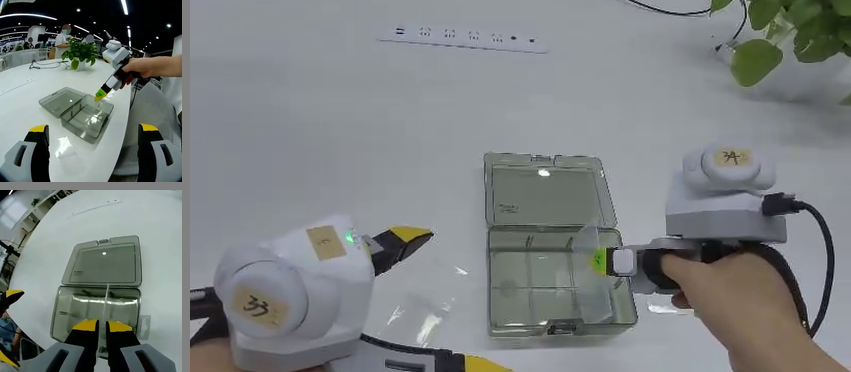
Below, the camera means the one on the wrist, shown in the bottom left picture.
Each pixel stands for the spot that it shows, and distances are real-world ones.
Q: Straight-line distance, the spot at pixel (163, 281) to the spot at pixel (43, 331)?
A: 13.1 inches
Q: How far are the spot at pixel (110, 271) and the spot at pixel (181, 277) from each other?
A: 5.9 inches
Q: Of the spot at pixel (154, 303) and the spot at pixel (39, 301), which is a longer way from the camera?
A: the spot at pixel (39, 301)
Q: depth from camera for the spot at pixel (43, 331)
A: 9.8 inches
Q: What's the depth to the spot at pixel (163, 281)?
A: 6.0 inches
